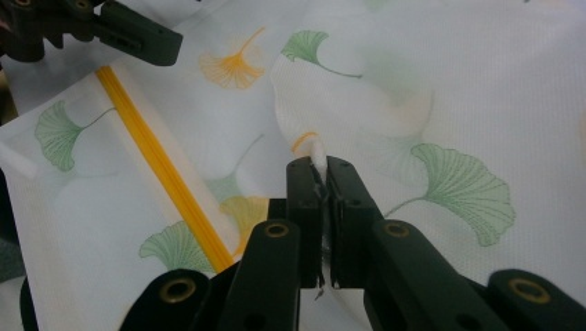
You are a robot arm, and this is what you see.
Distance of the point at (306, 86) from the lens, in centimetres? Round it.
Approx. 19 centimetres

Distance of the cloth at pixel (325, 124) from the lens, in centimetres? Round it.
Approx. 17 centimetres

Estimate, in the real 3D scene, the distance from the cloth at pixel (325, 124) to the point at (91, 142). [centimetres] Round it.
Approx. 16 centimetres

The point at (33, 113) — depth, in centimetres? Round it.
Approx. 22 centimetres

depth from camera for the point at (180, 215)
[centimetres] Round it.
Approx. 16 centimetres

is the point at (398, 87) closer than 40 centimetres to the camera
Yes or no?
Yes

